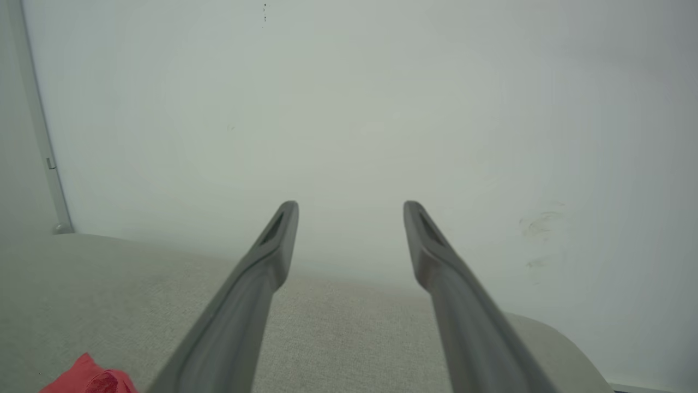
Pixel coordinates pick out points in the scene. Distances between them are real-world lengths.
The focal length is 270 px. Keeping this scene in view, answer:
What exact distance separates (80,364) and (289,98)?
55.6 centimetres

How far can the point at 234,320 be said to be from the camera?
0.063m

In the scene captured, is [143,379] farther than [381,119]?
No

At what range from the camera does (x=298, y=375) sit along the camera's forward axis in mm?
309

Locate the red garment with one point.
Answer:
(82,376)

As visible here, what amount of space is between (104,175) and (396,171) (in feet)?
2.866

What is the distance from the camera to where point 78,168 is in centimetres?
81.4

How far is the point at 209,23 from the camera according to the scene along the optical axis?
2.019 feet

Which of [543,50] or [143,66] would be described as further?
[143,66]

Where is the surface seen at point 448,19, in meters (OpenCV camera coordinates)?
(0.201, -0.343, 0.521)

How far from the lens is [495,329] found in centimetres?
6.2

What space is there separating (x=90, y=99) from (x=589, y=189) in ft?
4.210

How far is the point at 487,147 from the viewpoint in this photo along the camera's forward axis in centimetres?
56.4

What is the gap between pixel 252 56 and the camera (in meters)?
0.614

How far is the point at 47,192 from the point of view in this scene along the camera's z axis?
2.729 feet

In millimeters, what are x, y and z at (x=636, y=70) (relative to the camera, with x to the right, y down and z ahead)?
(551, -234, 477)

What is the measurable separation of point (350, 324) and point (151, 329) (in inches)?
10.68

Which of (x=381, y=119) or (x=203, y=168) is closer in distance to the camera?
(x=381, y=119)
